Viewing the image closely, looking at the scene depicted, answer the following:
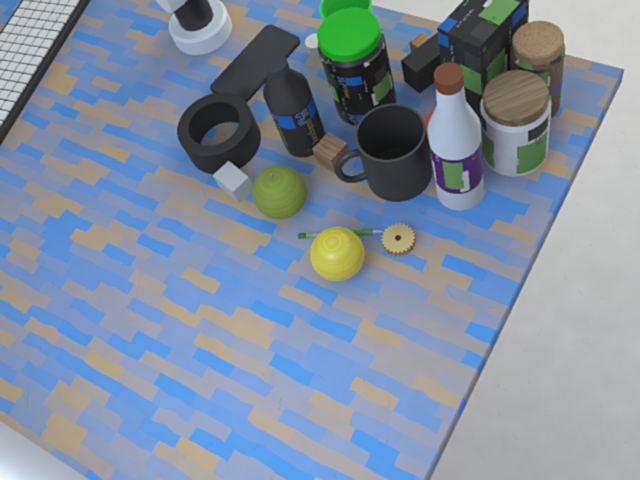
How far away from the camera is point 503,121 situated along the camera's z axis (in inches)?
34.61

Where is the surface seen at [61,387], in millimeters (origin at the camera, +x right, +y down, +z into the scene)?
(-333, 190, 970)

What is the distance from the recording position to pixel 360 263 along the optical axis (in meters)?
0.922

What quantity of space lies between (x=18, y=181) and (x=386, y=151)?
22.42 inches

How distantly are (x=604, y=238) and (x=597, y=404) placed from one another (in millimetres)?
405

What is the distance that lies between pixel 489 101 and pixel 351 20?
0.687ft

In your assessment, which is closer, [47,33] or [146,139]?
[146,139]

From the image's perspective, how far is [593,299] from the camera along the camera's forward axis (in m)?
1.720

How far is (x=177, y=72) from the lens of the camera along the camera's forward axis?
1193mm

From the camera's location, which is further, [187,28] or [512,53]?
[187,28]

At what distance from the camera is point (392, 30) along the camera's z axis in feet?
3.734

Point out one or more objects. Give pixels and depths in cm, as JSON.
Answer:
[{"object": "phone", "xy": [251, 60], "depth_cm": 116.0}, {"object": "jar", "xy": [355, 63], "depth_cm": 94.7}]

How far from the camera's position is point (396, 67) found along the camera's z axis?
1102 mm

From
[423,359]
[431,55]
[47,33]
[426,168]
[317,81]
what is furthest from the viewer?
[47,33]

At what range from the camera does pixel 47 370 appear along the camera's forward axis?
0.986 m

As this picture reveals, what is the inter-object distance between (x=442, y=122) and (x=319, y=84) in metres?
0.333

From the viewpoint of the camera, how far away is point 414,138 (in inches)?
39.28

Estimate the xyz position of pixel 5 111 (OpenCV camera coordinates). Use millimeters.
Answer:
(-506, -207, 1211)
